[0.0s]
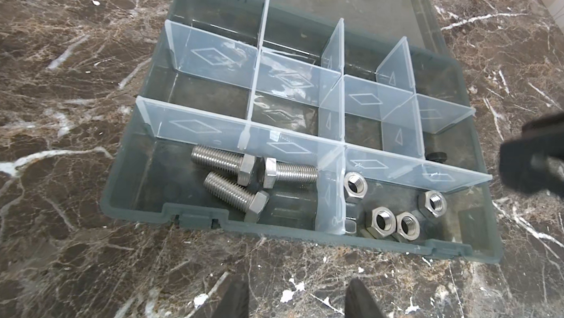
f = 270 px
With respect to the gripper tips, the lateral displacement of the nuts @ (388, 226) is 85 mm right.
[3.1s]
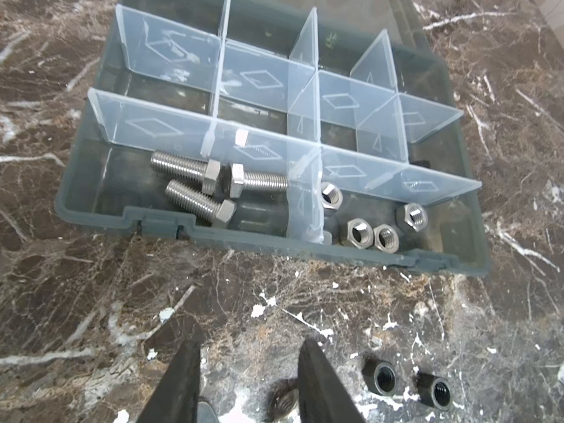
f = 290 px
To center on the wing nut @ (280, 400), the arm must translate right.
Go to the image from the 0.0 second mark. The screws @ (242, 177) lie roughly 128 mm from the fingertips.
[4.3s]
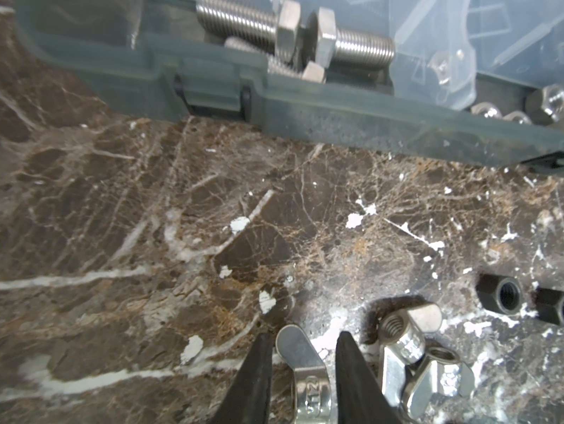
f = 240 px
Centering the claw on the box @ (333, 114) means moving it 13 mm right and 77 mm up.
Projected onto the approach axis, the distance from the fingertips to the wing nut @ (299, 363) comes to 11 mm.
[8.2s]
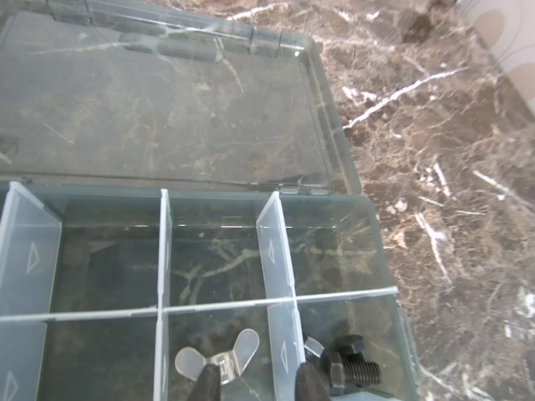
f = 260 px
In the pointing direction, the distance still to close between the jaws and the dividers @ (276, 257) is 83 mm.
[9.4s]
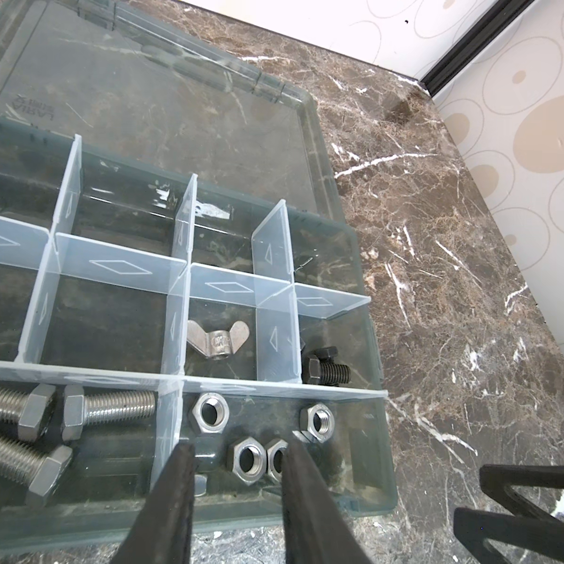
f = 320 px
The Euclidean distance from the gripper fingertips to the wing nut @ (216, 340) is 127 mm.
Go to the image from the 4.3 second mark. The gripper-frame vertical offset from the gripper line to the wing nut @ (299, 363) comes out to 26 mm down.
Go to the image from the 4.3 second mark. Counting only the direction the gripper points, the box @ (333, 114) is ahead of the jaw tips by 41 mm.
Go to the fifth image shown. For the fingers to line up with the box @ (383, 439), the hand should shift 100 mm right.
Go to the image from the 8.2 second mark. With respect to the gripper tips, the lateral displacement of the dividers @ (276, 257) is 14 mm right.
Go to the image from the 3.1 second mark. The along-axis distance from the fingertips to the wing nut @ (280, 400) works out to 52 mm.
